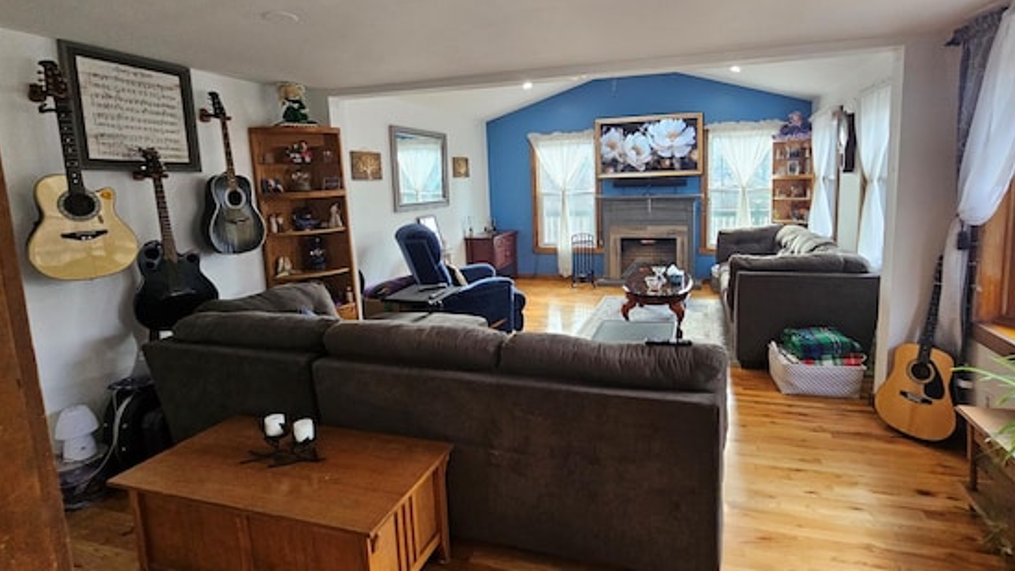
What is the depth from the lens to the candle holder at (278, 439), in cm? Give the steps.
Edge pixels: (244, 460), (321, 460)
Physical size parallel to the image plane ≈ 25.8 cm
Size in pixels = 321 - 244 = 77 px
Focal length ≈ 480 px
Depth = focal length × physical size / size in pixels = 480 × 25.8 / 77 = 160.8 cm
